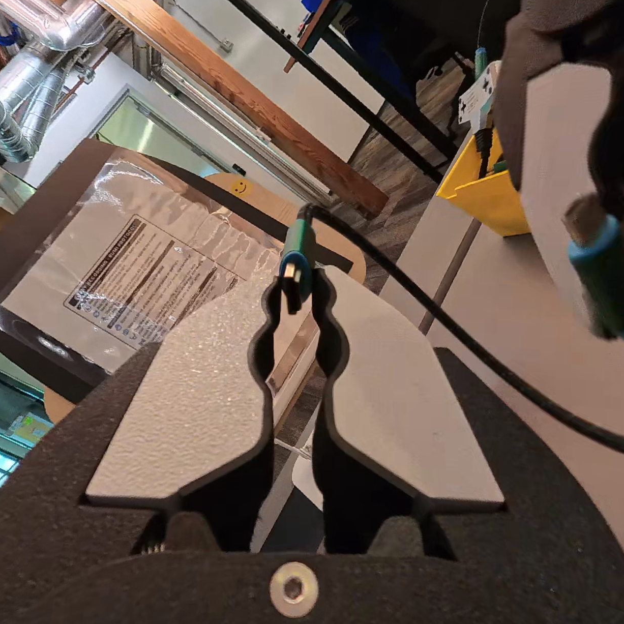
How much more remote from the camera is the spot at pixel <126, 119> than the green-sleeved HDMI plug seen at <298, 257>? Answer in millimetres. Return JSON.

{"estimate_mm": 3882}

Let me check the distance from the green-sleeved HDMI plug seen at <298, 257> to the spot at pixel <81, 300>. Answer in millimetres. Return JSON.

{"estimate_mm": 391}

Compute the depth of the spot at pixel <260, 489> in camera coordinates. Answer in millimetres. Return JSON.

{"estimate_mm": 76}

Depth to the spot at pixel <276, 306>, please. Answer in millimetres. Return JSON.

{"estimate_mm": 121}

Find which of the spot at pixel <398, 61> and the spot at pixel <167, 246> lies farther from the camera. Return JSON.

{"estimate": "spot at pixel <398, 61>"}

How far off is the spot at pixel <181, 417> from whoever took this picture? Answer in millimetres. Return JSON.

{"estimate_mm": 76}

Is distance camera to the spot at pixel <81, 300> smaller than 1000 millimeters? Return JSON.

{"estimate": true}

